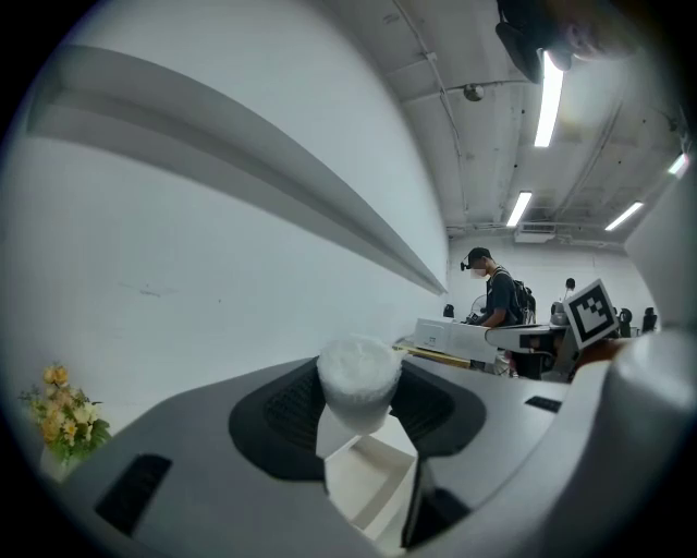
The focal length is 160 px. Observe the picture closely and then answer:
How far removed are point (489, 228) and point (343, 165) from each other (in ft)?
15.054

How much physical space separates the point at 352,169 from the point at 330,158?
0.381ft

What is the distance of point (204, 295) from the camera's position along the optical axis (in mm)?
326

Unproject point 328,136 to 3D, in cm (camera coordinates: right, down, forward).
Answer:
(-7.2, -44.9, 42.2)

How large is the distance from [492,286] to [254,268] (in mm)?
1481

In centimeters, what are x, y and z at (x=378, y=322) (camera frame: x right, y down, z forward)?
(18.4, 29.5, 108.2)

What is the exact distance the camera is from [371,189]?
2.122ft

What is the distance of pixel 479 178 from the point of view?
212.5 centimetres

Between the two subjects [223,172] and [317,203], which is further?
[317,203]

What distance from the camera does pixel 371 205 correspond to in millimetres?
647

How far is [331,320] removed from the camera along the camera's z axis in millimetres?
708

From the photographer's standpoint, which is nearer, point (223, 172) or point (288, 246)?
point (223, 172)

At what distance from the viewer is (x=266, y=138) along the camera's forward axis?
1.056 ft

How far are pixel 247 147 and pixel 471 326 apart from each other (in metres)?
1.491

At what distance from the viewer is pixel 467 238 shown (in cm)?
401.4

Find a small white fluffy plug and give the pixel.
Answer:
(357, 380)

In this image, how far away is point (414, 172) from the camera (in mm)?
1274

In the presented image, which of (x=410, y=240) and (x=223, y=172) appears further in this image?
(x=410, y=240)
